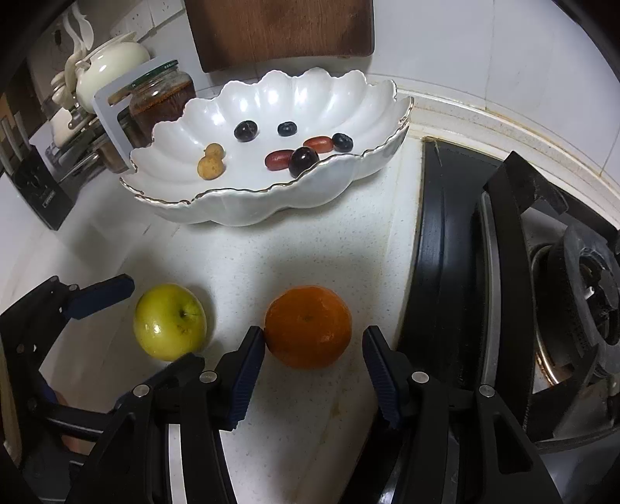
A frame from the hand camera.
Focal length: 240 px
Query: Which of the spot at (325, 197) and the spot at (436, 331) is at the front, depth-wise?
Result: spot at (436, 331)
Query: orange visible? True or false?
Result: True
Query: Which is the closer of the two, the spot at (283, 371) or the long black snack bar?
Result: Not in frame
